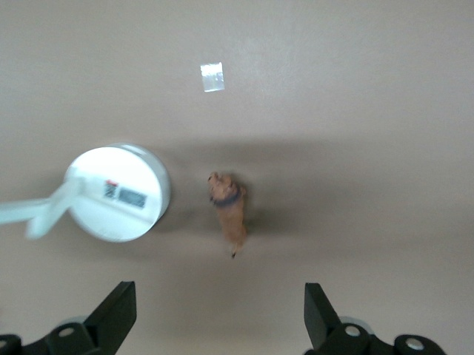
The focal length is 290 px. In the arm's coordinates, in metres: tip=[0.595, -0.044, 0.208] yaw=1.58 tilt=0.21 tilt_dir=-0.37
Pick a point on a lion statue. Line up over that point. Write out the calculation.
Lion statue: pixel (228, 211)
Where the gripper would land: (240, 198)
Gap right in the picture ≈ -0.012 m
Gap up in the picture ≈ -0.012 m
Picture right, in the arm's axes = (cos(yaw), sin(yaw)) = (cos(1.58), sin(1.58)) = (-0.009, 1.000)
Picture up, in the arm's axes = (-sin(yaw), cos(yaw)) = (-1.000, -0.009)
Move = gap right × picture right + gap up × picture up = -0.012 × (-0.009, 1.000) + (-0.012) × (-1.000, -0.009) = (0.012, -0.012) m
New position = tip + move = (0.595, -0.044) + (0.012, -0.012) = (0.607, -0.056) m
Distance to move = √(0.012² + (-0.012)²) = 0.017 m
Lined up to begin with (within 0.02 m)? 0.017 < 0.02, so yes
